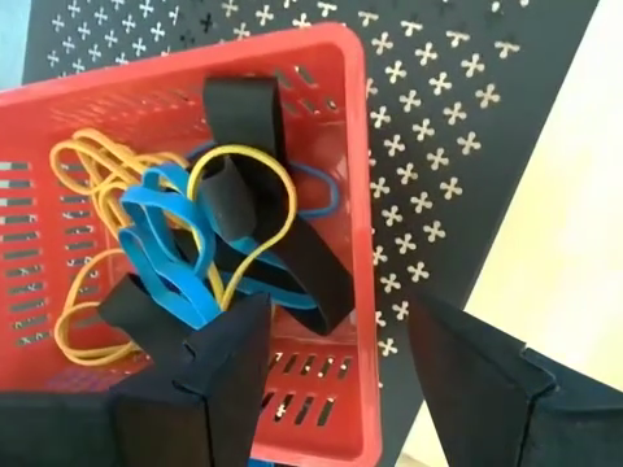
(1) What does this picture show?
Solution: A plastic basket holding yellow, blue and black bands sits on a dark surface with a pattern of small cross shapes, with dark gripper fingers at the bottom of the view.
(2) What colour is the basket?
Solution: Red
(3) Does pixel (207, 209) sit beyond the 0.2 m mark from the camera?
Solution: nope
